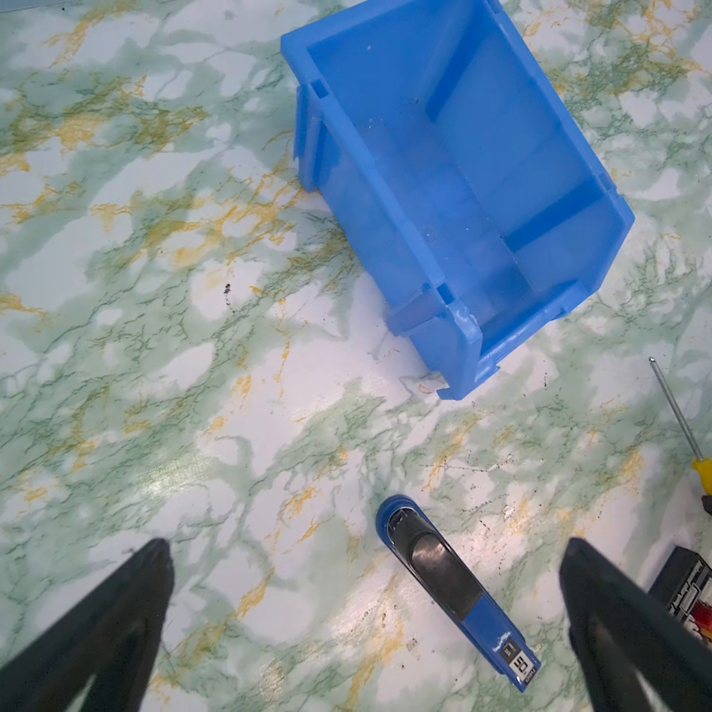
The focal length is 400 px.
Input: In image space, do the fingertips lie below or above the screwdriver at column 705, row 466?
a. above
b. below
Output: b
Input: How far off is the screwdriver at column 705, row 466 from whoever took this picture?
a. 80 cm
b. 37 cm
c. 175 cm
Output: b
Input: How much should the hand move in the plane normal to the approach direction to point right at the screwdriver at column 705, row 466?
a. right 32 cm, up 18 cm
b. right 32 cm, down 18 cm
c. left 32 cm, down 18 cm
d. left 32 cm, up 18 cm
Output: b
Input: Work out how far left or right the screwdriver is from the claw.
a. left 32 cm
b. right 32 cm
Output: b
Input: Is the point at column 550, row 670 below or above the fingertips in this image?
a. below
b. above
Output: a
